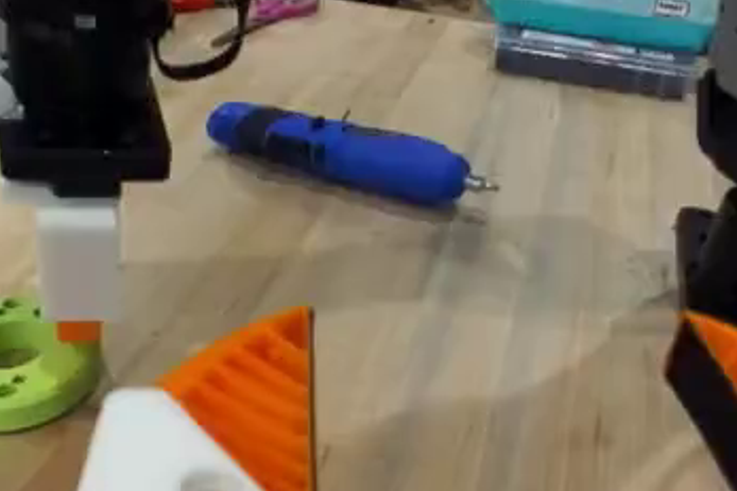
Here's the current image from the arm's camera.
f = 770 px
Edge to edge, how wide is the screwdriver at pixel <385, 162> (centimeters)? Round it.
4 centimeters
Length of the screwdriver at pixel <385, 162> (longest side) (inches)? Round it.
9 inches
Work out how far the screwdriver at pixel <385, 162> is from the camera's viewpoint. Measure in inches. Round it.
22 inches
